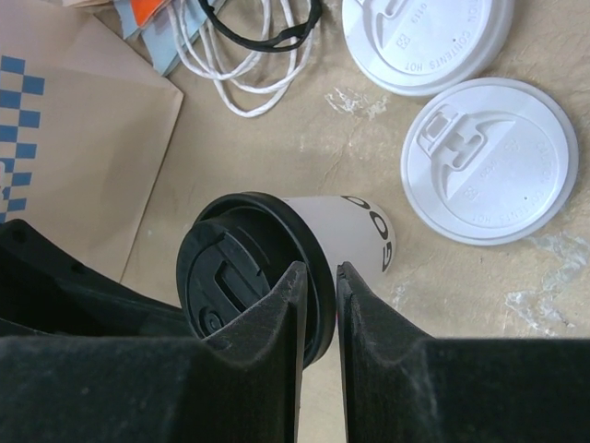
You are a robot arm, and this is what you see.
[INFO] pixel (205, 129) camera depth: 34.1 cm
[INFO] estimated depth of pixel (375, 83): 25.2 cm
[INFO] pixel (504, 394) depth estimate: 3.0 cm
[INFO] camera range gap pixel (76, 231) over pixel (356, 26): 14.9 cm
[INFO] direct distance pixel (76, 231)–pixel (356, 26): 29.4 cm
[INFO] pixel (210, 30) distance to camera: 31.5 cm
[INFO] camera range to pixel (9, 305): 21.4 cm
